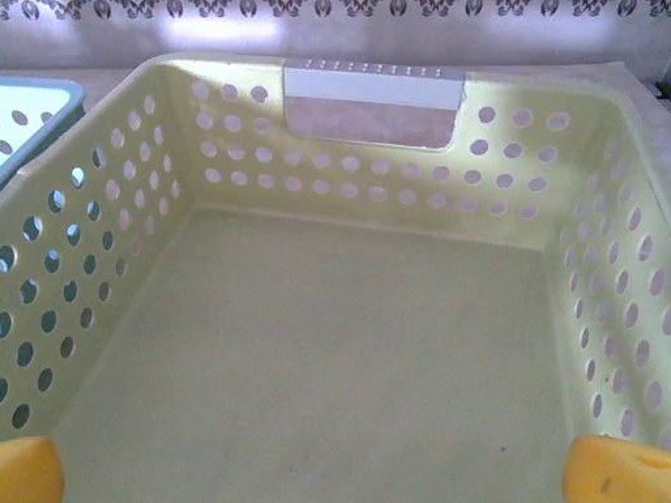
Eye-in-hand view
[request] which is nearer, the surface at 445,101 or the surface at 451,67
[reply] the surface at 445,101
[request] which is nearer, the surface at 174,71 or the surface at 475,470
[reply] the surface at 475,470
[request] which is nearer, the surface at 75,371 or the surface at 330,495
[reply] the surface at 330,495
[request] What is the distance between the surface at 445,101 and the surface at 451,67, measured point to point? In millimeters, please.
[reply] approx. 225 millimetres
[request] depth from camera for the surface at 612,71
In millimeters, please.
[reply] approx. 424 millimetres
